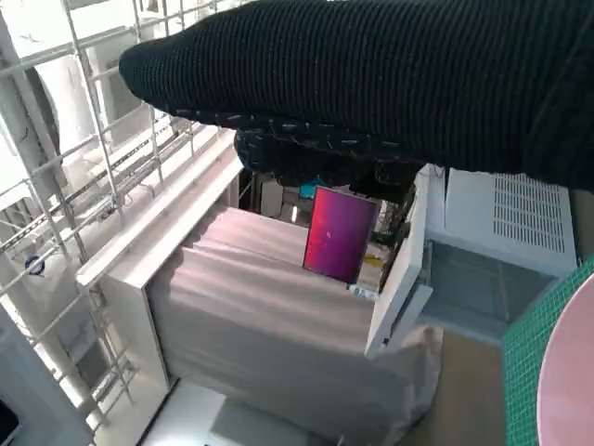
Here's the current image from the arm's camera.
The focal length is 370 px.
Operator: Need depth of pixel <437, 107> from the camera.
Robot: Its depth is about 0.066 m.
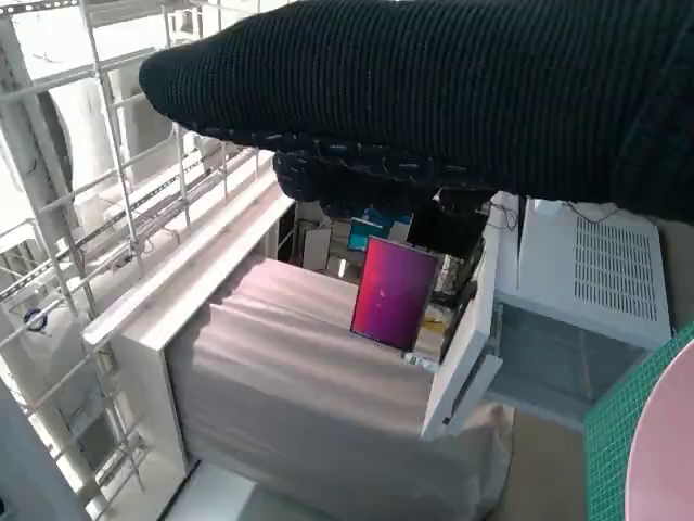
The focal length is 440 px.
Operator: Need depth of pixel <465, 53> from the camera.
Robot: Its depth is about 0.077 m.
